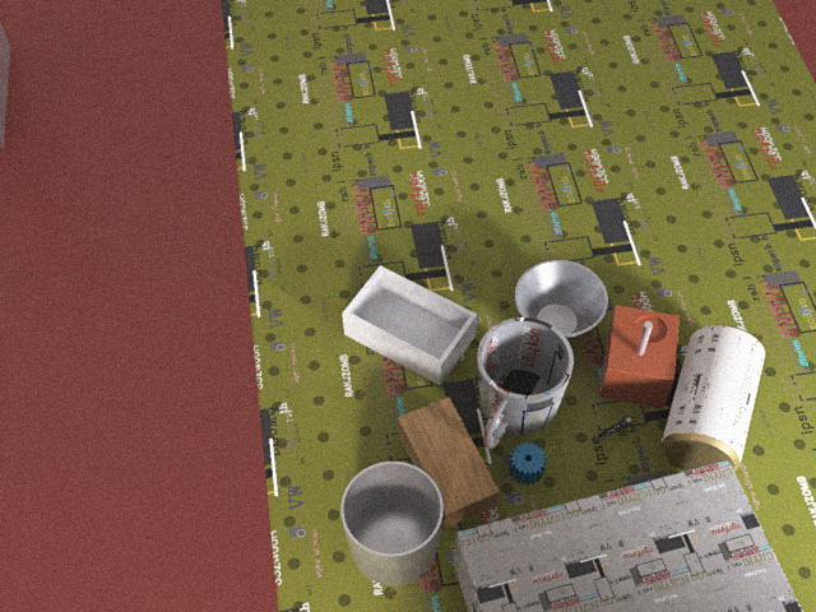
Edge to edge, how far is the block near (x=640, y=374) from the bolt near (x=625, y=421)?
1.7 cm
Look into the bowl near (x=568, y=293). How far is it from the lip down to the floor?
3.9 cm
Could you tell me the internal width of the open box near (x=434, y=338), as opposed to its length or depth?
5.5 cm
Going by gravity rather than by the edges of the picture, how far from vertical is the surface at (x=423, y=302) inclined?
1 deg
